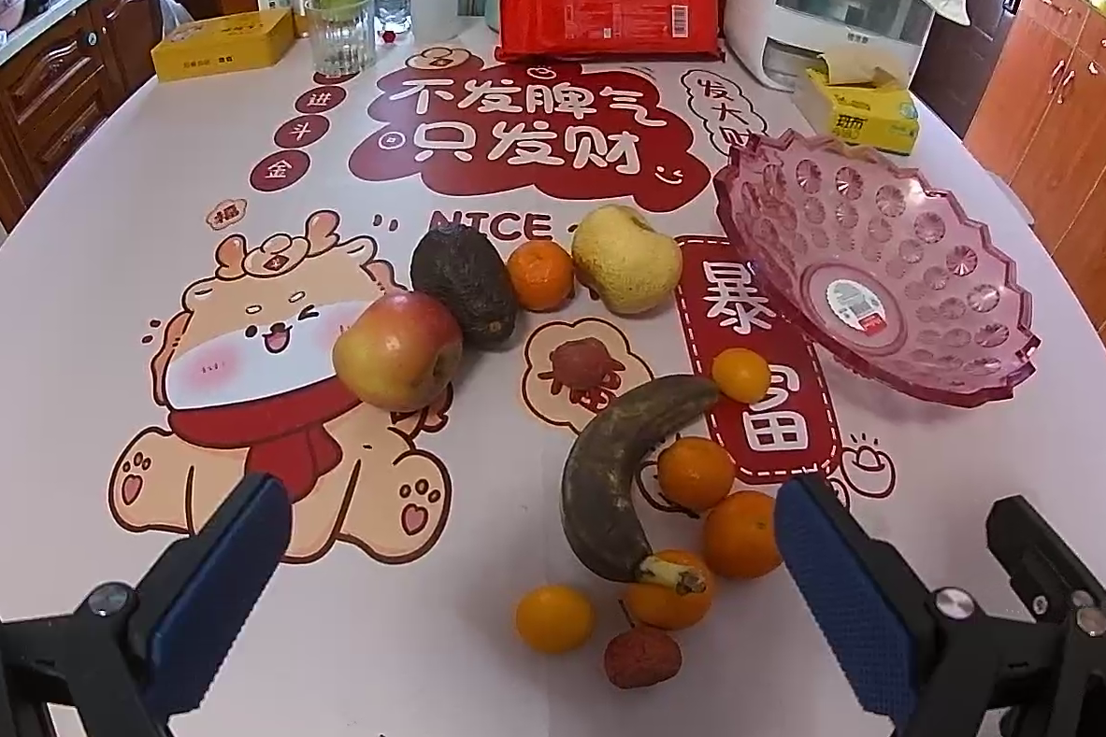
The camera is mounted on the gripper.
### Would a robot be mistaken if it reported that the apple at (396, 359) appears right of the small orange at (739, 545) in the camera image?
yes

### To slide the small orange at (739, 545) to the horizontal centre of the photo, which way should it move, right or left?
left

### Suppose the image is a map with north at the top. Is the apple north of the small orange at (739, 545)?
yes

